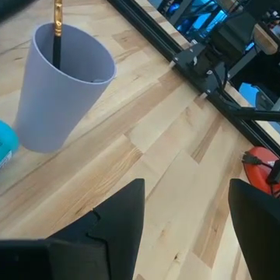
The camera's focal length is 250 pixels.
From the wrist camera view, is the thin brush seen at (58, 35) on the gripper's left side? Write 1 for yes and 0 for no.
1
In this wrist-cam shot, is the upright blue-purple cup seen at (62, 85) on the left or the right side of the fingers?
left
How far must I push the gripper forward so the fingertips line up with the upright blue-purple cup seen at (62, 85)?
approx. 12 cm
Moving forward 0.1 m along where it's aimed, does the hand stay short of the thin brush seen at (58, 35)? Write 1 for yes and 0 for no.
1
